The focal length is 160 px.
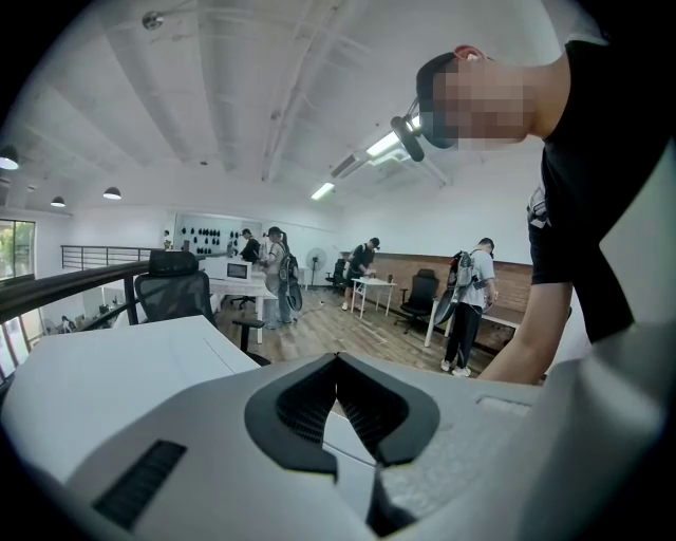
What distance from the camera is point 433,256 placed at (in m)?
2.84

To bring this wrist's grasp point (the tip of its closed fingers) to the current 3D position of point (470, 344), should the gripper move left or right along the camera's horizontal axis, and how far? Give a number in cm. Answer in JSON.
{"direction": "right", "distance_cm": 147.8}

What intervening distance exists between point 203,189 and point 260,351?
4.96 meters

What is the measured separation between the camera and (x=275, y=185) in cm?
453.3

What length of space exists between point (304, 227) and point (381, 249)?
2636mm

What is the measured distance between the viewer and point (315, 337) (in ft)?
7.26

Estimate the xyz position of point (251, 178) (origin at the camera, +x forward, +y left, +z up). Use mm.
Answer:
(4202, 2649, 2892)

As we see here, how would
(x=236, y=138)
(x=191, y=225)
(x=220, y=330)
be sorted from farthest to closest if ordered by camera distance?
1. (x=191, y=225)
2. (x=236, y=138)
3. (x=220, y=330)

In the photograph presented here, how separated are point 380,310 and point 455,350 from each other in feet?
7.47

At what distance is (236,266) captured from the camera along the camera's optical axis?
65.87 inches

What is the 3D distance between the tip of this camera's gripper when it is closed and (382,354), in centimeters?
219.1

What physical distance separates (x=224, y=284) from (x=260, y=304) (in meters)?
0.48

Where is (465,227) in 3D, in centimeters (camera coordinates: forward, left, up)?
(227.2, -220.5, 74.8)

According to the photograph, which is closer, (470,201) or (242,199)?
(470,201)

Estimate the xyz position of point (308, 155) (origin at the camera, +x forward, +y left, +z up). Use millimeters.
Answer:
(3230, 662, 2697)

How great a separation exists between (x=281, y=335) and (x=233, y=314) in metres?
1.11

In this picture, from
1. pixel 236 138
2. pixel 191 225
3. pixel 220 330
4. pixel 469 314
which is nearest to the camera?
pixel 469 314

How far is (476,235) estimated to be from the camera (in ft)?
6.91

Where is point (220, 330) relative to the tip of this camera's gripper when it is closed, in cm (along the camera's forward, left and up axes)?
(180.6, 168.8, -79.8)

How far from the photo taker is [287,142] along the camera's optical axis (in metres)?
2.78

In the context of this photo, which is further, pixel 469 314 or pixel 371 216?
pixel 371 216

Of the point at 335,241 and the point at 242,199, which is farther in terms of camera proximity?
the point at 335,241

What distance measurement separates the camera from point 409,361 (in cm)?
177.6

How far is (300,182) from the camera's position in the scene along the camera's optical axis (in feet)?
14.83

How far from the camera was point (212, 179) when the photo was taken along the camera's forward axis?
145.46 inches

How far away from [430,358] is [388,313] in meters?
1.75

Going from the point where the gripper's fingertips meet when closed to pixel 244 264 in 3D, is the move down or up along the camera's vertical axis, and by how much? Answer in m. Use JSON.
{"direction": "up", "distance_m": 0.126}
